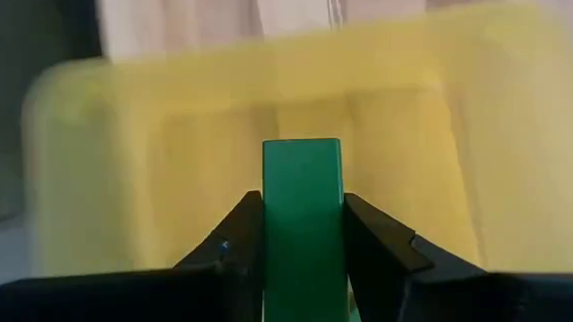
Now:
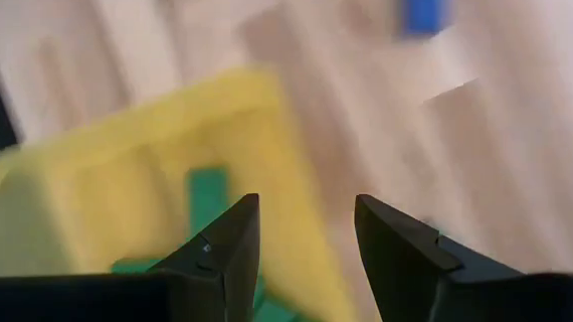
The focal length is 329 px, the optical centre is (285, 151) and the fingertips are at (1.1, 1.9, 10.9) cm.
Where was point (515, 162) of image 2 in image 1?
out of view
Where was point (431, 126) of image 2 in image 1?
out of view
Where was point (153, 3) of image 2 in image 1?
out of view
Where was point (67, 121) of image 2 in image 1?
[170, 49]
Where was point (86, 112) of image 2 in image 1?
[197, 43]
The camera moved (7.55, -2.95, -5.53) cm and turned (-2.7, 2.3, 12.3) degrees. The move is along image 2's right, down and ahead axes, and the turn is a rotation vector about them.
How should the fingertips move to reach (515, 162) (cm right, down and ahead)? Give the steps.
In image 1: out of view, so can't triangulate
Depth by eye ≈ 21.1 cm
Right of the camera = (x - centre x) · depth / focal length = (515 - 285) · 21.1 / 329 = 14.8 cm
Down from the camera = (y - centre y) · depth / focal length = (162 - 151) · 21.1 / 329 = 0.7 cm
Offset = (right, down, depth) - fingertips = (14.8, 0.7, 21.1) - (1.1, 1.9, 10.9) = (13.7, -1.2, 10.2) cm
Between the fingers? no
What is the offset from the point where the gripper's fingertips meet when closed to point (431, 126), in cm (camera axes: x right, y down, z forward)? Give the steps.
In image 1: out of view, so can't triangulate
Depth by eye ≈ 21.6 cm
Right of the camera = (x - centre x) · depth / focal length = (431 - 285) · 21.6 / 329 = 9.6 cm
Down from the camera = (y - centre y) · depth / focal length = (126 - 151) · 21.6 / 329 = -1.6 cm
Offset = (right, down, depth) - fingertips = (9.6, -1.6, 21.6) - (1.1, 1.9, 10.9) = (8.5, -3.5, 10.7) cm
Between the fingers? no
